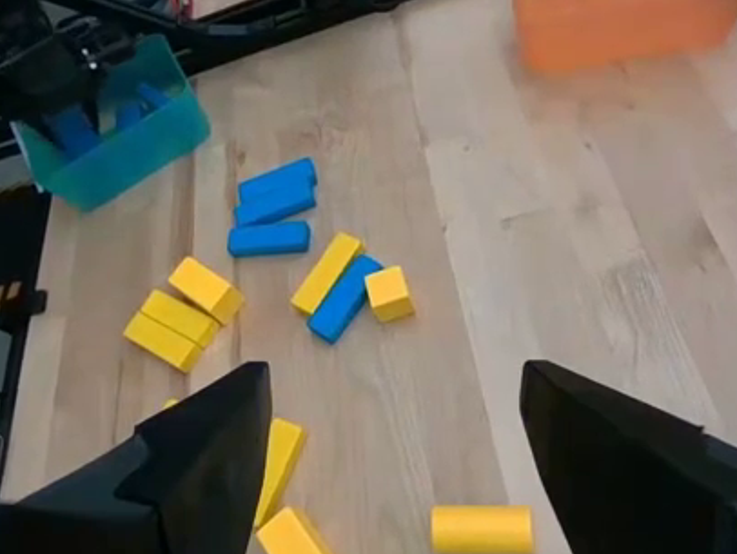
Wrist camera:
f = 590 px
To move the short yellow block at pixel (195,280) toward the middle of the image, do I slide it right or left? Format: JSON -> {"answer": "right"}
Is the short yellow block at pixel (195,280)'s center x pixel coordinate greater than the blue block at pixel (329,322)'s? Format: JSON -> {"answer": "no"}
